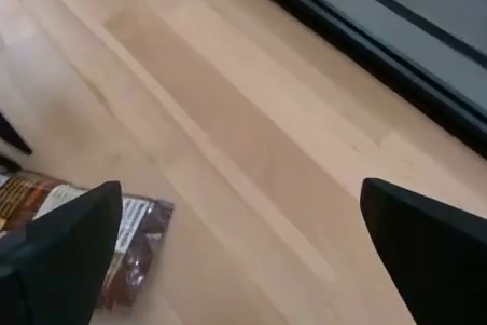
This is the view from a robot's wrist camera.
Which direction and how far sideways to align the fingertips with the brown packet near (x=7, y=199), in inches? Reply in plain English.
Taken left-right from the claw, the brown packet near (x=7, y=199) is located 5.2 in to the left.
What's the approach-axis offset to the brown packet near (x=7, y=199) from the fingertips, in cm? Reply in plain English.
Counting only the direction the gripper points, the brown packet near (x=7, y=199) is ahead of the jaw tips by 9.2 cm.
